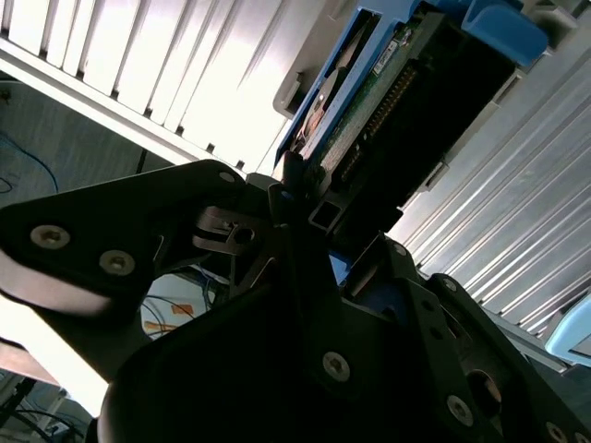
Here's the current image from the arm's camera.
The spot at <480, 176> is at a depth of seventeen inches.
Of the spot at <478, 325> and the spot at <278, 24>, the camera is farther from the spot at <278, 24>.
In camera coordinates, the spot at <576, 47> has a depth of fourteen inches.
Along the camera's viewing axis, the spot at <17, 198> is fifty-nine inches out.
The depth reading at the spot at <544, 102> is fifteen inches.
